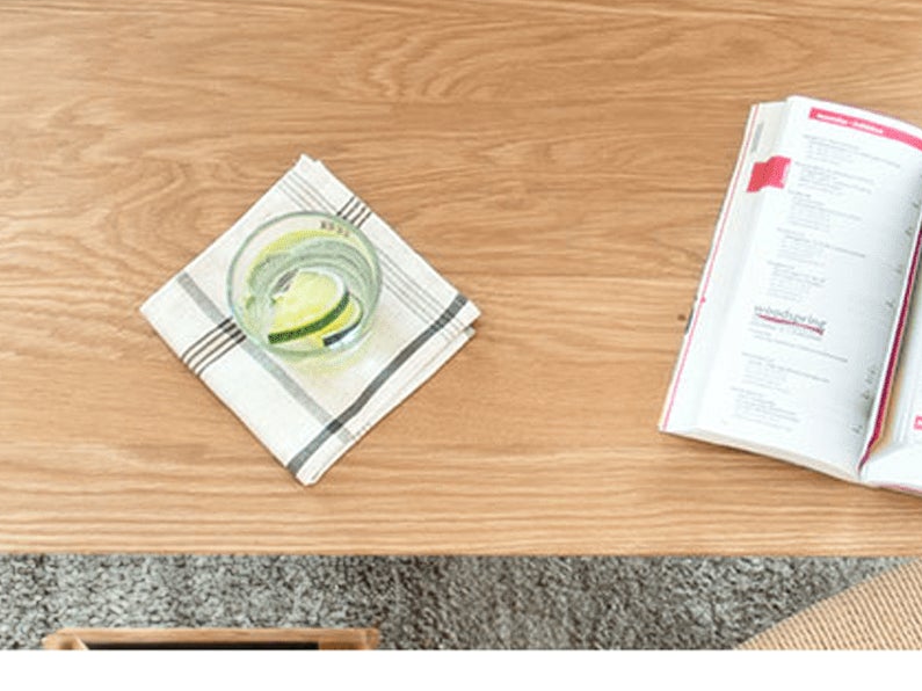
Find the distance between the striped kitchen towel and the camera.
1) 3.01 m 2) 0.86 m 3) 1.61 m 4) 5.64 m
3
What's the distance from my viewpoint to the book page seen at column 804, row 285?
1) 1.63 m 2) 3.99 m 3) 2.55 m
1
So how far away from us is the drinking glass in this picture?
1) 1.63 m 2) 0.74 m 3) 0.50 m 4) 1.10 m
1
Depth of point column 704, row 533 from the viewer?
1) 1.58 m 2) 0.33 m 3) 0.72 m
1
